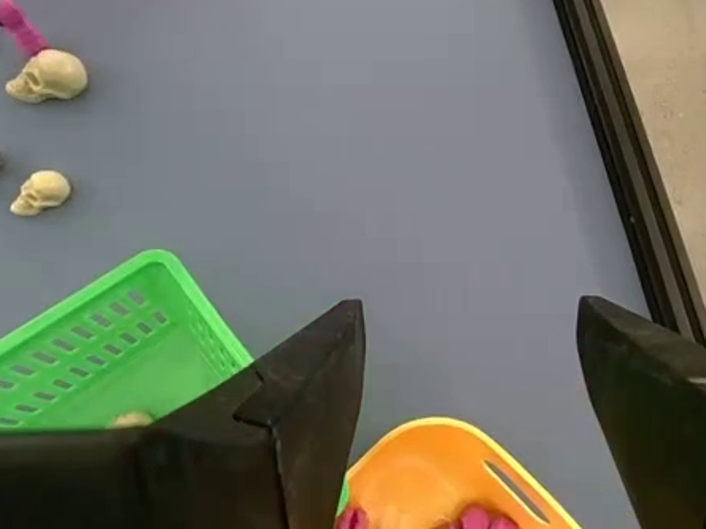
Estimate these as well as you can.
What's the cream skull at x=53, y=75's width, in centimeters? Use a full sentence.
The width across the cream skull at x=53, y=75 works out to 2.1cm.

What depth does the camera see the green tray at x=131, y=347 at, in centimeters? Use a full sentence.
Measured from the camera, the green tray at x=131, y=347 is 21.1cm away.

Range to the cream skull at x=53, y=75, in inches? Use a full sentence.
Seen from the camera, the cream skull at x=53, y=75 lies at a depth of 9.4in.

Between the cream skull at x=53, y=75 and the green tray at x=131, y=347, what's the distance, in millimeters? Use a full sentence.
The estimated distance from the green tray at x=131, y=347 to the cream skull at x=53, y=75 is 134mm.

